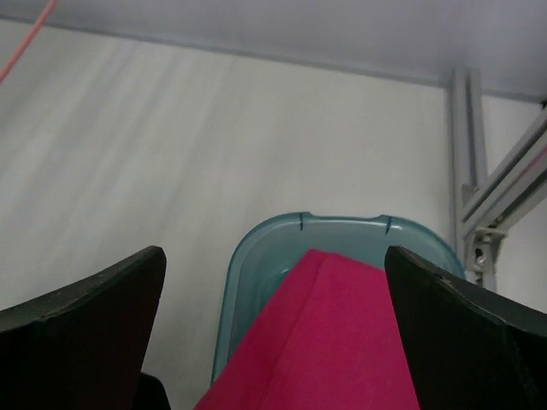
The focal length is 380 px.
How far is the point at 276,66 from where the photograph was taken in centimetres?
67.0

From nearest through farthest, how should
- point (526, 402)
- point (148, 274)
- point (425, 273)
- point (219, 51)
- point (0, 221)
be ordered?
point (526, 402) < point (425, 273) < point (148, 274) < point (0, 221) < point (219, 51)

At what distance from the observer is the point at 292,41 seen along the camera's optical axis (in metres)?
0.664

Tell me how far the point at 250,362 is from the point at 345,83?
48.2cm

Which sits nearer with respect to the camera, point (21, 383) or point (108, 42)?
point (21, 383)

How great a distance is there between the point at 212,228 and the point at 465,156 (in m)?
0.365

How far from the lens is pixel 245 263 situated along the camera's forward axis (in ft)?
1.348

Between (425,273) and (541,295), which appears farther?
(541,295)

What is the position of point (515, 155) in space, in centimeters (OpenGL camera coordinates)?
(22.6, 4.6, -34.0)

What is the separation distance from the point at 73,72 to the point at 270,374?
63.0 centimetres

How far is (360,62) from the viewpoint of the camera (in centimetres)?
66.2

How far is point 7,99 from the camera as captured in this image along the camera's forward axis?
656 millimetres

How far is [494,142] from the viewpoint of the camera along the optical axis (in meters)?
0.567

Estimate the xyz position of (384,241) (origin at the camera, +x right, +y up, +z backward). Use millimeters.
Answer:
(128, -42, -427)

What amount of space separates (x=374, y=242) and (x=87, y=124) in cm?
49.7

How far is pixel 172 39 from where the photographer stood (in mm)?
718

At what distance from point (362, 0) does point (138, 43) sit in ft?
1.387

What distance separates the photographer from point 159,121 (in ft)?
2.022

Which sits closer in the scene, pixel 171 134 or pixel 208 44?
pixel 171 134

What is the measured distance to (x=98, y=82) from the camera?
0.668 m

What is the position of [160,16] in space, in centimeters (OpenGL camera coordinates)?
(-20.8, 34.9, -69.0)

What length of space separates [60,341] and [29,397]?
1.2 cm

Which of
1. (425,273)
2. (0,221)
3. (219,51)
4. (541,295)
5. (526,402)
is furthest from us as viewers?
(219,51)
